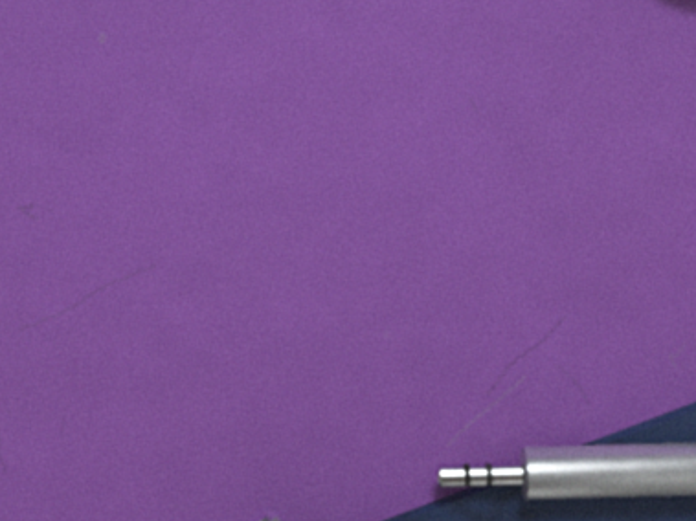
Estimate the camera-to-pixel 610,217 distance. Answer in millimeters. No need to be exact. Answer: It's roughly 145 millimetres from the lens.
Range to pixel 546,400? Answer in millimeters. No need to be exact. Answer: Somewhere near 154 millimetres.
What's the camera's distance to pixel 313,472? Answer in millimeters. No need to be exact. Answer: Roughly 157 millimetres from the viewpoint.
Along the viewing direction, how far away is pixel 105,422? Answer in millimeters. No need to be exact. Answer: It's about 155 millimetres away.
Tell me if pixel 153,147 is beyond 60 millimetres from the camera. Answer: Yes.
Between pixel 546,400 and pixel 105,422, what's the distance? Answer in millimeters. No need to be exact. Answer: Estimated: 73 millimetres.
